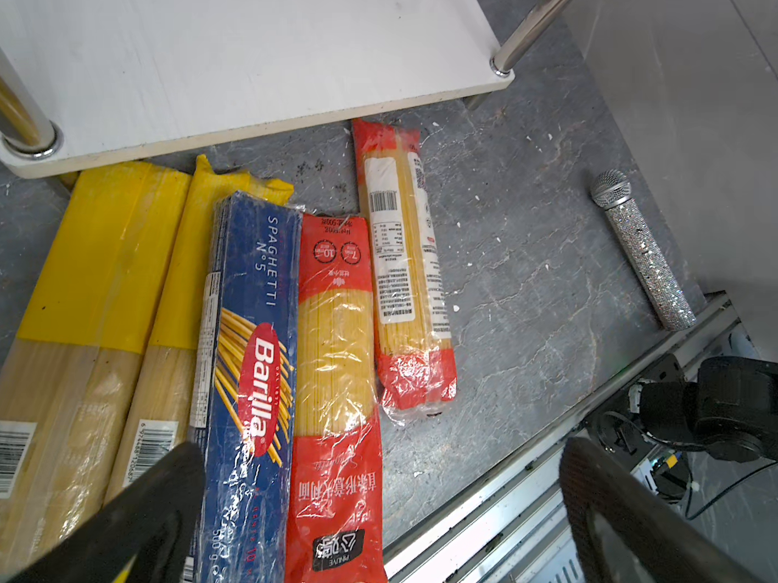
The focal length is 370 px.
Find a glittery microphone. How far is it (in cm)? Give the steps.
Location: (610, 190)
Opposite edges: (602, 173), (680, 329)
Size in pixels = sqrt((680 - 602)^2 + (329 - 173)^2) = 174 px
Actual size ≈ 23.4 cm
Distance = focal length * actual size / size in pixels = 370 * 23.4 / 174 = 49.8 cm
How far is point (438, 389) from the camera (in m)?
0.35
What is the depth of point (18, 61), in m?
0.25
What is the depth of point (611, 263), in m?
0.54
